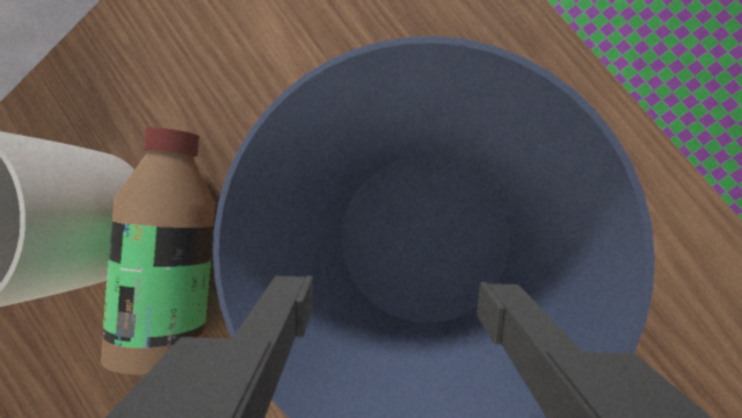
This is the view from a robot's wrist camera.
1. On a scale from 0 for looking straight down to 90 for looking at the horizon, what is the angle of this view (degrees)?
11
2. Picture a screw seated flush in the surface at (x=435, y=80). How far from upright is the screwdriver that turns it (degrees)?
68
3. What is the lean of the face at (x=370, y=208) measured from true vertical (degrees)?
90
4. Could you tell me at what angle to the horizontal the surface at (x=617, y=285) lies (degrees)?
68
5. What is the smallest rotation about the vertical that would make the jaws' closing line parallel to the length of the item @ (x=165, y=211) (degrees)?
87
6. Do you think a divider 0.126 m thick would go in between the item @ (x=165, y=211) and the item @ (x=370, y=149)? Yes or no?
no
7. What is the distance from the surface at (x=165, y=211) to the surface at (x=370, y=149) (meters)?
0.120
